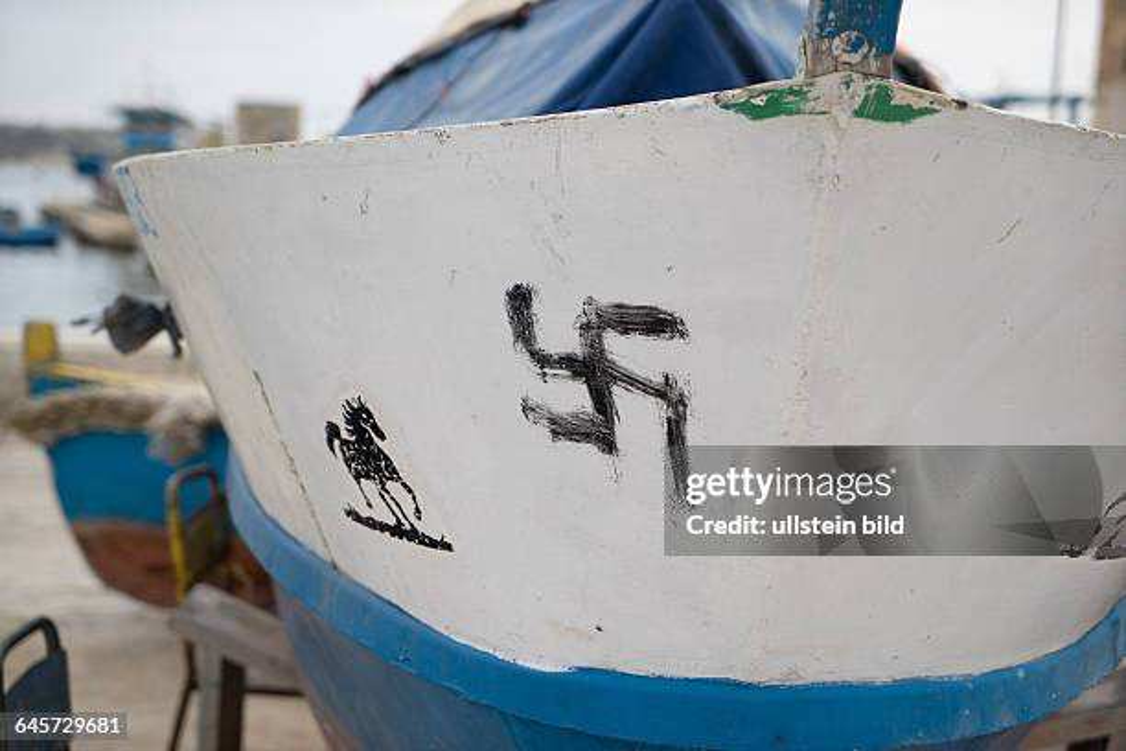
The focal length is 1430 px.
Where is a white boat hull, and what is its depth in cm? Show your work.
Position in the image: (775, 348)
Endpoints: (186, 326), (1121, 378)
Apparent size = √((1121 - 186)² + (378 - 326)²) = 936 px
True size ≈ 190.0 cm
Depth = focal length × true size / apparent size = 1430 × 190.0 / 936 = 290.3 cm
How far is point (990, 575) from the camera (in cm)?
302.4
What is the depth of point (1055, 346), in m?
2.869
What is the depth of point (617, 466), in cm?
288.9
